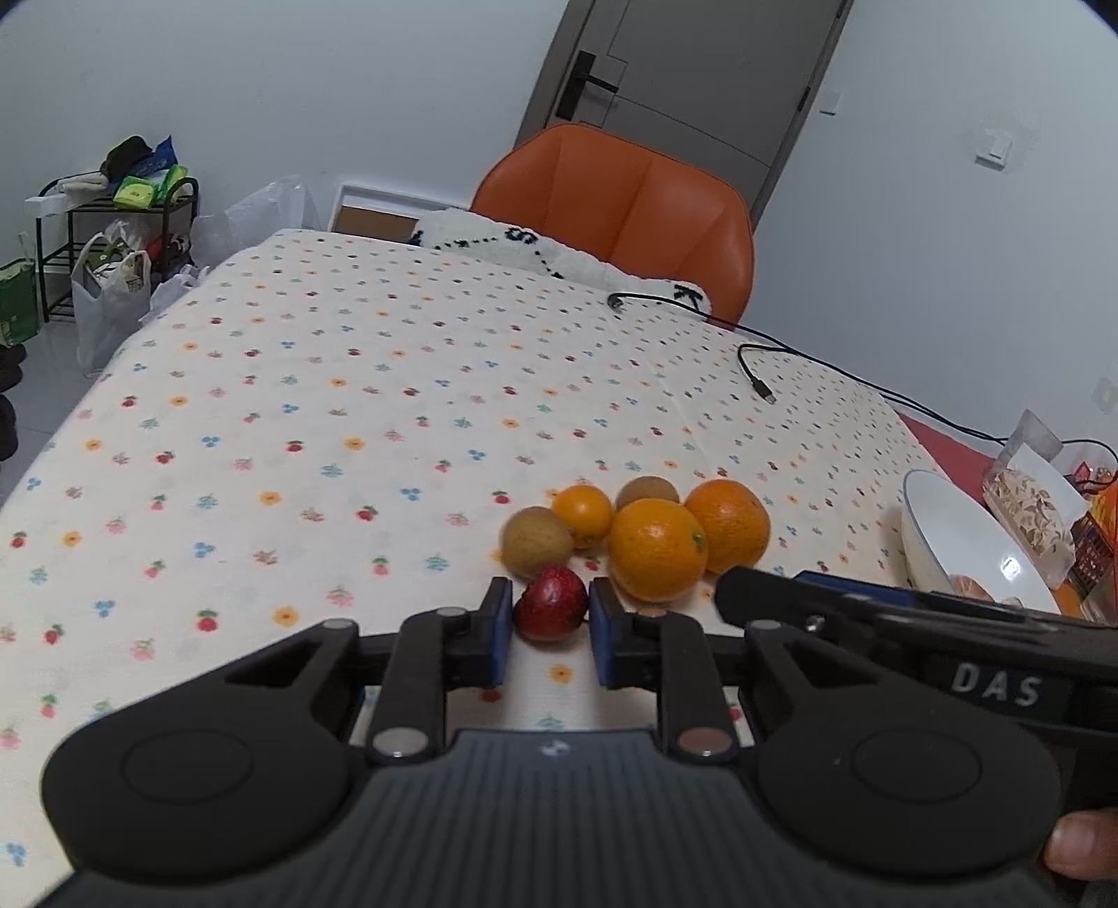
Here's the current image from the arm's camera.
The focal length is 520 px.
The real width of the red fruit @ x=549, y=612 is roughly 1.9 centimeters.
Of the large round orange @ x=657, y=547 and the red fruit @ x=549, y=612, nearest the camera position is the red fruit.
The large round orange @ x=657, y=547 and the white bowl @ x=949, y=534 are 30.7 centimeters apart.
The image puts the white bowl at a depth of 31.5 centimeters.
